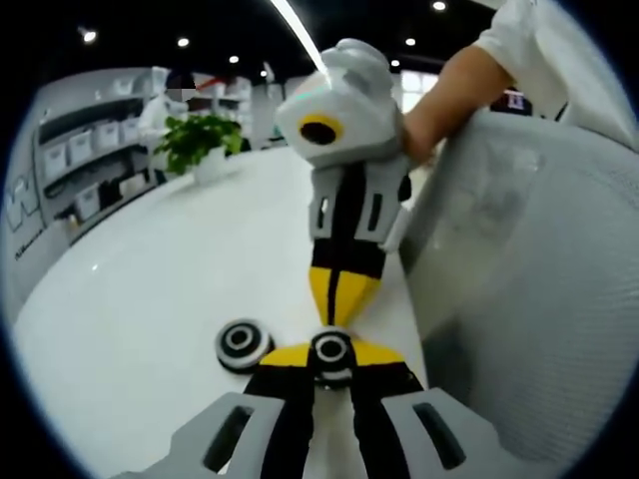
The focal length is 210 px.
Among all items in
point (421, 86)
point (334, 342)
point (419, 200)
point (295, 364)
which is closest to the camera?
point (295, 364)

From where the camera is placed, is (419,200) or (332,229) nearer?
(332,229)

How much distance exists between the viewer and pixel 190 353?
0.13 metres

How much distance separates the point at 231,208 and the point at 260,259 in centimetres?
23.4

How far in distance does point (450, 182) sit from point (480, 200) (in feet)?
0.16

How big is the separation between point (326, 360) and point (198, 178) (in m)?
0.80

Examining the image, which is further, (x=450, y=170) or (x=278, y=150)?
(x=278, y=150)

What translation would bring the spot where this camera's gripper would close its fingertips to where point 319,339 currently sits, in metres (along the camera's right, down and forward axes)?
(-0.008, 0.002, 0.012)

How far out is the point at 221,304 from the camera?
182 mm

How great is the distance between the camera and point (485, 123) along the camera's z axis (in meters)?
0.15

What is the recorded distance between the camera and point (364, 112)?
0.328ft

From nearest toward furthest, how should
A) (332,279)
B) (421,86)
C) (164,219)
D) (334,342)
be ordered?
(334,342) → (332,279) → (164,219) → (421,86)

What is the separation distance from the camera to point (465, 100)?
0.15 metres

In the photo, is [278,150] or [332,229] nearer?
[332,229]

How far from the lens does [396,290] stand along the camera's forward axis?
188mm

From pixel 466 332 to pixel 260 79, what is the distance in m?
5.22

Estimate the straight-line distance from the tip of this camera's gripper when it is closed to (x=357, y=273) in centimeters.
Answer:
4.7

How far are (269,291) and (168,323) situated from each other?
4.49 inches

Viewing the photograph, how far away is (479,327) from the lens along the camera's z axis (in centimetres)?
13.4

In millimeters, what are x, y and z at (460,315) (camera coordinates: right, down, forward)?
(122, 64, 158)

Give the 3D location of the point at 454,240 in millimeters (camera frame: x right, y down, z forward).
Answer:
(132, -5, 189)

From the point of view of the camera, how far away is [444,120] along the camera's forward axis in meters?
0.17

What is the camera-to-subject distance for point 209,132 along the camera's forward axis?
0.56 metres

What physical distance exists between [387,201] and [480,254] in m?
0.11

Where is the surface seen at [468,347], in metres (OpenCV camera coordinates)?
(0.122, 0.088, 0.137)

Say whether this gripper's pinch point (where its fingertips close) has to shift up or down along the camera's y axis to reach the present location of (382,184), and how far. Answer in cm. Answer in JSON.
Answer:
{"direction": "up", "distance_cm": 10.0}

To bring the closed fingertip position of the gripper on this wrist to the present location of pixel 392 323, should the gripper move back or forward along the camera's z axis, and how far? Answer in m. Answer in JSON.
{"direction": "forward", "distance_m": 0.041}
